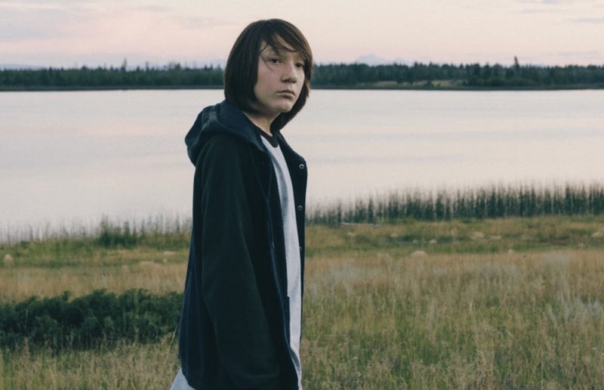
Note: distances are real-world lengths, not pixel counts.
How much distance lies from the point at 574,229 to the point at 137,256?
10257 millimetres

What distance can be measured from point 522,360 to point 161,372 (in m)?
2.34

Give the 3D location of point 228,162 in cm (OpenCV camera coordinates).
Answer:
(-21, -9, 269)

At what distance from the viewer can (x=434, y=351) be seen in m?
6.45

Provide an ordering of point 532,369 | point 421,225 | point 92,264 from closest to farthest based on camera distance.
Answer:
point 532,369
point 92,264
point 421,225

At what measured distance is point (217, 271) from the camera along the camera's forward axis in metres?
2.66

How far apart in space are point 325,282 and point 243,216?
23.9 feet

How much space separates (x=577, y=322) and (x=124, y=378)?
3.50 meters

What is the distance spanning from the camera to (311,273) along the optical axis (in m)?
12.0

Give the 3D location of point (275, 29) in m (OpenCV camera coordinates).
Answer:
(-0.08, -0.51, 2.89)

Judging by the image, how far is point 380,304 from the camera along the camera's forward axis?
326 inches

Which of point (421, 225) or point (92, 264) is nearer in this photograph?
point (92, 264)

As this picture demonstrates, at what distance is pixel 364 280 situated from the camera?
33.6 feet

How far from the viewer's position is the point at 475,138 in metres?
74.4

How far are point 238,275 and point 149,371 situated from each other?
3.39m

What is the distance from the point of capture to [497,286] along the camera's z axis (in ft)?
30.9

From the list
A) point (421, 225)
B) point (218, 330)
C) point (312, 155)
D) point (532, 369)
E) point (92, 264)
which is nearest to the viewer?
point (218, 330)

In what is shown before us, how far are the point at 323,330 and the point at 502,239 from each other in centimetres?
1412

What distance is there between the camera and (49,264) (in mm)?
17984

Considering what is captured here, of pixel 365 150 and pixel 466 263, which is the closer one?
pixel 466 263

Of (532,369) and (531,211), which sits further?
(531,211)

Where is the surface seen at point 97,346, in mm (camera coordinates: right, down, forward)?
(-1497, 1109, 6875)

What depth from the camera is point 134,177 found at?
1748 inches
